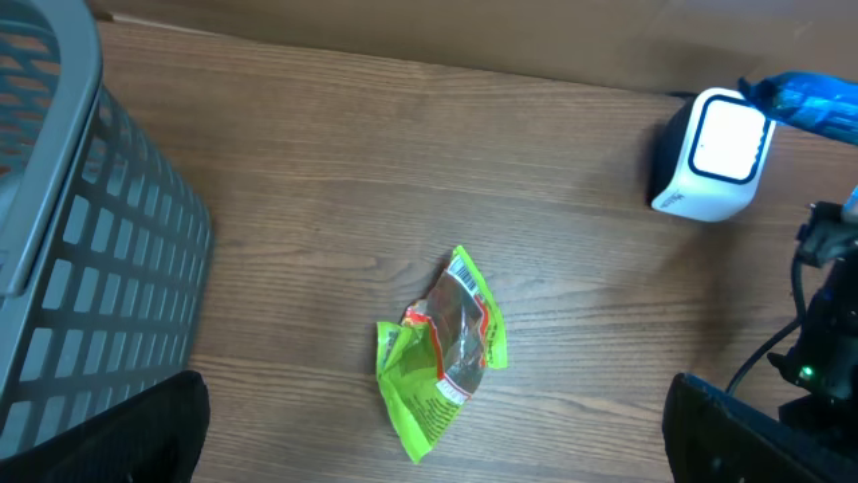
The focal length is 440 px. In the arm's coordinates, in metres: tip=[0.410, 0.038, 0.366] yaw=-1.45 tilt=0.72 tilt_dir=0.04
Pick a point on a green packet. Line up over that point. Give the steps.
Green packet: pixel (439, 348)
Where the gripper would land: (403, 368)
Offset right in the image ≈ 0.032 m
Offset up in the image ≈ 0.019 m
Image right, in the arm's axes = (cos(yaw), sin(yaw)) = (cos(-1.45), sin(-1.45)) = (0.121, -0.993)
Image up, in the arm's axes = (-sin(yaw), cos(yaw)) = (0.993, 0.121)
Move = offset right × image right + offset up × image up = 0.032 × (0.121, -0.993) + 0.019 × (0.993, 0.121) = (0.023, -0.029) m
Target = tip + move = (0.410, 0.038) + (0.023, -0.029) = (0.433, 0.009) m
Length of the move = √(0.023² + (-0.029)²) = 0.037 m
Already lined up (within 0.02 m)? 0.037 ≥ 0.02, so no
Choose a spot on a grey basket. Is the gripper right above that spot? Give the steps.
Grey basket: pixel (105, 226)
Where the gripper would land: (403, 368)
Offset right in the image ≈ -0.195 m
Offset up in the image ≈ 0.087 m
Image right, in the arm's axes = (cos(yaw), sin(yaw)) = (cos(-1.45), sin(-1.45)) = (0.121, -0.993)
Image up, in the arm's axes = (-sin(yaw), cos(yaw)) = (0.993, 0.121)
Move = offset right × image right + offset up × image up = -0.195 × (0.121, -0.993) + 0.087 × (0.993, 0.121) = (0.063, 0.204) m
Target = tip + move = (0.410, 0.038) + (0.063, 0.204) = (0.473, 0.242) m
Length of the move = √(0.063² + 0.204²) = 0.214 m
Lined up (within 0.02 m)? 0.214 ≥ 0.02, so no
